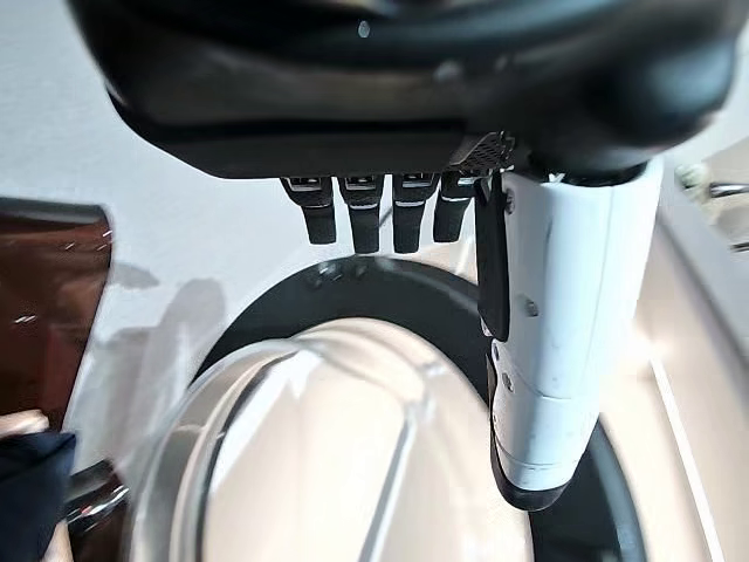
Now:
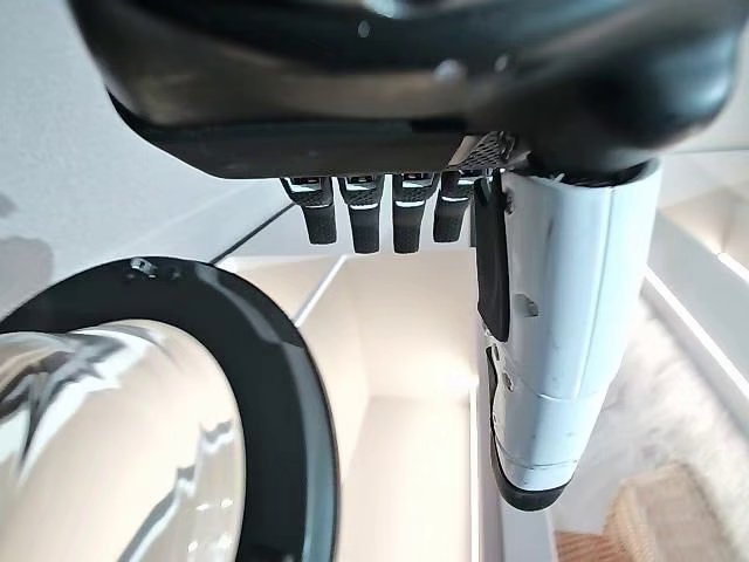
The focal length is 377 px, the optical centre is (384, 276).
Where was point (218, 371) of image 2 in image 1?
[437, 355]
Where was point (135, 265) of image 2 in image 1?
[322, 269]
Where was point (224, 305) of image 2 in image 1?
[418, 289]
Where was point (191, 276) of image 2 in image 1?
[375, 269]
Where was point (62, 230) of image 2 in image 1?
[226, 267]
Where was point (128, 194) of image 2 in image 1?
[268, 226]
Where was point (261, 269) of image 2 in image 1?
hidden
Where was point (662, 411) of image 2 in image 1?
out of view
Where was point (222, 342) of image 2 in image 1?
[431, 325]
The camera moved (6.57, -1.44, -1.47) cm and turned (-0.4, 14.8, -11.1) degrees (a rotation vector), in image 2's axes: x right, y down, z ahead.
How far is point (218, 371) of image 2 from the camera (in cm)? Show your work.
Same point in image 1: (437, 355)
Lens distortion: small
With the camera's turn undone = (437, 355) rotated by (0.4, -14.8, 11.1) degrees = (324, 352)
Disparity in x = 324 - 218 = 106 px
Pixels from centre = 324 - 384 = -60 px
Depth = (focal length * move right - pixels from centre * move ahead) / disparity = (377 * 6.57 - (-60) * (-1.47)) / 106 = (2476.89 - 88.2) / 106 = 2388.69 / 106 = 22.5 cm
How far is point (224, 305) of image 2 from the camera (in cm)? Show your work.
Same point in image 1: (418, 289)
Lens distortion: small
With the camera's turn undone = (418, 289) rotated by (0.4, -14.8, 11.1) degrees = (318, 283)
Disparity in x = 318 - 224 = 94 px
Pixels from centre = 318 - 384 = -66 px
Depth = (focal length * move right - pixels from centre * move ahead) / disparity = (377 * 6.57 - (-66) * (-1.47)) / 94 = (2476.89 - 97.02) / 94 = 2379.87 / 94 = 25.3 cm
